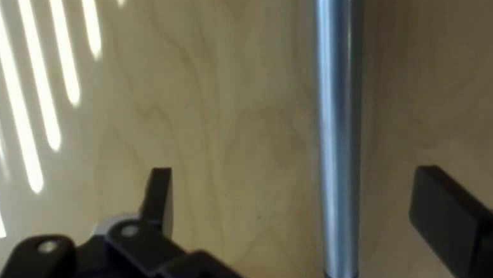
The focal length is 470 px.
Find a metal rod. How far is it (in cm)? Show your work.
Pixel: (339, 118)
Opposite edges: (317, 123), (360, 123)
Span in pixels = 360 - 317 = 43 px
Real span ≈ 2.0 cm
Depth = focal length · real span / span in pixels = 470 · 2.0 / 43 = 21.9 cm
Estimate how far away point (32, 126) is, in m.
0.28
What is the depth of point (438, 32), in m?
0.22
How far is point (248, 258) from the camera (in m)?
0.28
